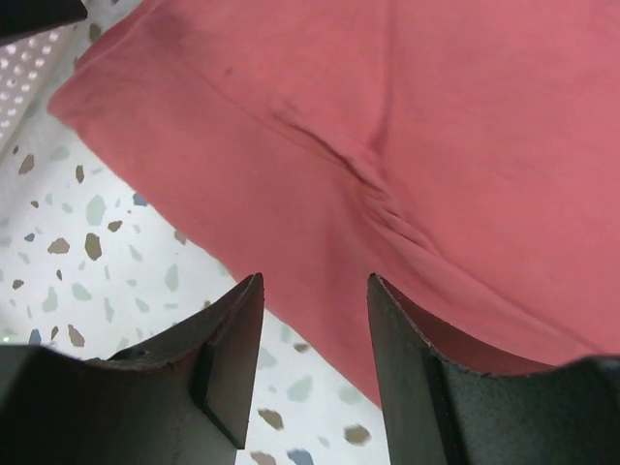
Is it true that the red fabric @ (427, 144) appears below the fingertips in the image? No.
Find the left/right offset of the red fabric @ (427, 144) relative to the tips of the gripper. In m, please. 0.065 m right, roughly.
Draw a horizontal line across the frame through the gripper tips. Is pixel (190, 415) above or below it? Pixel (190, 415) appears below the gripper tips in the frame.
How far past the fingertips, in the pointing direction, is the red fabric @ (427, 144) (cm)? 10.2 cm from the fingertips.
